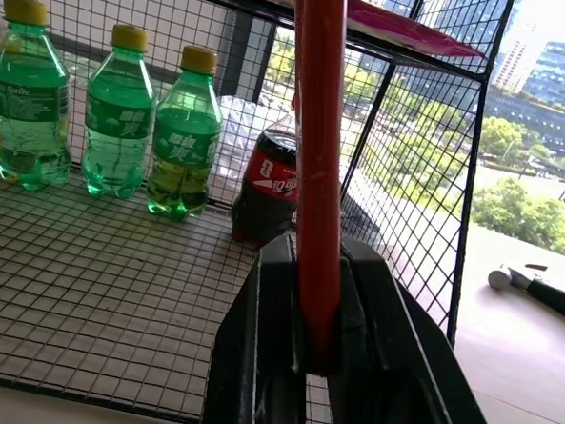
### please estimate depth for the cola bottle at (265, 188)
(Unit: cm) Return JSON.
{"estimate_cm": 31.9}

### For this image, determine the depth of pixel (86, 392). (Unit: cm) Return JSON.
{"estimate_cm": 18.9}

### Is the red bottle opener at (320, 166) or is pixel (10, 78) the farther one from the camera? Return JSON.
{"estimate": "pixel (10, 78)"}

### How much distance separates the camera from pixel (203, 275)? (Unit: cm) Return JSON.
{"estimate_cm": 30.3}

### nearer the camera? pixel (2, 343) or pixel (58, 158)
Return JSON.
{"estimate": "pixel (2, 343)"}

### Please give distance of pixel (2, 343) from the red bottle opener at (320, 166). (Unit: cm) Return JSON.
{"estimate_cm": 22.5}

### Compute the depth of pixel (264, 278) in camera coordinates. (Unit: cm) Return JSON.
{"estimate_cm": 6.9}

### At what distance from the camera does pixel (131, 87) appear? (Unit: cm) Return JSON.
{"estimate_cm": 31.5}

